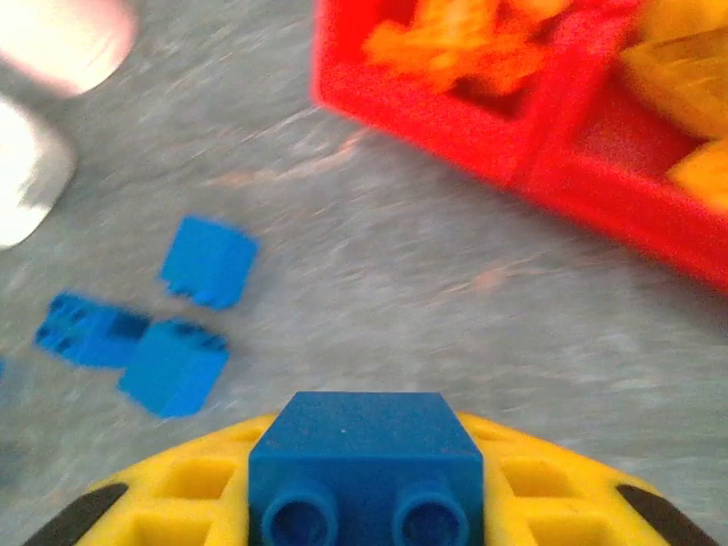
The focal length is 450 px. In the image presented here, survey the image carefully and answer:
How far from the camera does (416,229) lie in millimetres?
241

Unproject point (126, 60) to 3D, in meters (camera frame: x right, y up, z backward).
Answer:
(-0.179, 0.154, -0.325)

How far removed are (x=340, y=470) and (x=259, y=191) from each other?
0.225 m

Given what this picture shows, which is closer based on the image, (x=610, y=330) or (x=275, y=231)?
(x=610, y=330)

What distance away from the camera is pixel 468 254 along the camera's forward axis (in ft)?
0.760

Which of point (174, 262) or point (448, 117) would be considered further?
point (174, 262)

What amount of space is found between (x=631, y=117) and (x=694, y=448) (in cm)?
15.9

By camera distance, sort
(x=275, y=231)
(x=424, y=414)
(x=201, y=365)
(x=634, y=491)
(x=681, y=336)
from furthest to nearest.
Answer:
1. (x=275, y=231)
2. (x=201, y=365)
3. (x=681, y=336)
4. (x=424, y=414)
5. (x=634, y=491)

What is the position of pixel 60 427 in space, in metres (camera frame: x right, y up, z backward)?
(-0.182, -0.093, -0.260)

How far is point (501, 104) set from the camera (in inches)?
8.75

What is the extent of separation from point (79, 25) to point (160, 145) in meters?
0.095

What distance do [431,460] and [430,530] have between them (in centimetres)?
1.1

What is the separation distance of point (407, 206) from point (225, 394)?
0.470ft

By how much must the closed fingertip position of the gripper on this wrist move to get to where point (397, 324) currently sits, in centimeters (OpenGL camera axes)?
(1.5, 0.6, -13.7)

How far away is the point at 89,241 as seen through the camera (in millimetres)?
290

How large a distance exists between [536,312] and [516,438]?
14.9 cm

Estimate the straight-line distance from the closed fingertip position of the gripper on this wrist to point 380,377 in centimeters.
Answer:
13.4

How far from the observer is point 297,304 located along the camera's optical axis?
9.69 inches

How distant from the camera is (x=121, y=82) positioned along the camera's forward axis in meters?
0.321

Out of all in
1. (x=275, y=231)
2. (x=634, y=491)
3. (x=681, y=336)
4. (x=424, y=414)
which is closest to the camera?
(x=634, y=491)

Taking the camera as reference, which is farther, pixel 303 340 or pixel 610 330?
pixel 303 340

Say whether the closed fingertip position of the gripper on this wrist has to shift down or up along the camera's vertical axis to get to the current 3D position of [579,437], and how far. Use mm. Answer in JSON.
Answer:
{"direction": "down", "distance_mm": 41}

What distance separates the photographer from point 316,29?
0.960 feet

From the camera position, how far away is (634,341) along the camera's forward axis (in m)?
0.204

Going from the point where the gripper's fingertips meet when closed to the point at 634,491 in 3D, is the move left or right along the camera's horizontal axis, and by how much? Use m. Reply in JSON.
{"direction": "right", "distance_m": 0.037}

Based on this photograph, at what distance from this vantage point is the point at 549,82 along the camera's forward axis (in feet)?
0.567

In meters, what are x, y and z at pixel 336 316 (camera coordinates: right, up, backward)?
(-0.017, -0.026, -0.239)
